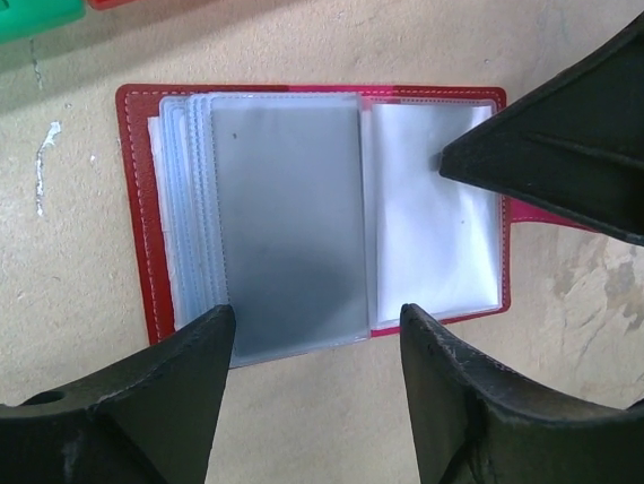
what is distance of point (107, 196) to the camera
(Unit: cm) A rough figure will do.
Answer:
Somewhere near 15 cm.
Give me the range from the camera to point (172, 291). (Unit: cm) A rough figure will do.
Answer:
Maybe 16 cm.
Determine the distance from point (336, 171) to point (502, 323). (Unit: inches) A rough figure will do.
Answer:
My estimate is 5 in.
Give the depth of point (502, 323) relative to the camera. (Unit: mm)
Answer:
I'd estimate 219 mm.
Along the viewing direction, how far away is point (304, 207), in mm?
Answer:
Point (304, 207) sits about 158 mm away.
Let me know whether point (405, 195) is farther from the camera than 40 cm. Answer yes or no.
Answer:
no
